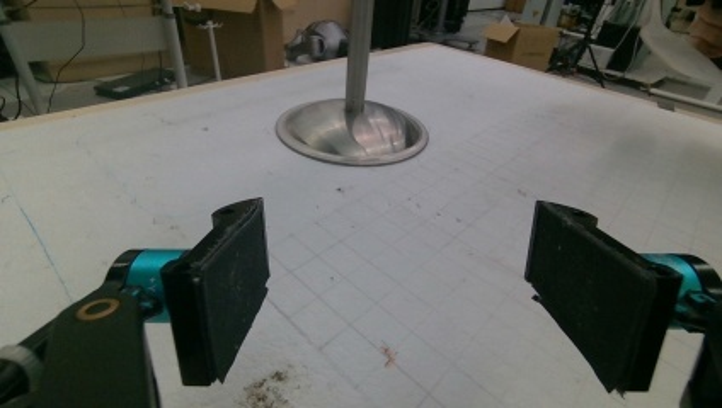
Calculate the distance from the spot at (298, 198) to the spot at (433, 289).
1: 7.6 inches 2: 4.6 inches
2
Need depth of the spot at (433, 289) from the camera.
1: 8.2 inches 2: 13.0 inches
1
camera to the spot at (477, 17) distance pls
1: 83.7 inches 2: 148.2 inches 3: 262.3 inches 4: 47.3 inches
2
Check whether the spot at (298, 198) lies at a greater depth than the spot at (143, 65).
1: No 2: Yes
1
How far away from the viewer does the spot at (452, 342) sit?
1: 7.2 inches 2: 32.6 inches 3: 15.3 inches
1
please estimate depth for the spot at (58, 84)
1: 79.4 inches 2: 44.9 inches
1
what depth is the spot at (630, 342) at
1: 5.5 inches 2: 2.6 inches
2
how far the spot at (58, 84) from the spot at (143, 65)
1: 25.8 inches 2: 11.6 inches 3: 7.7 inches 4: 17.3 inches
4
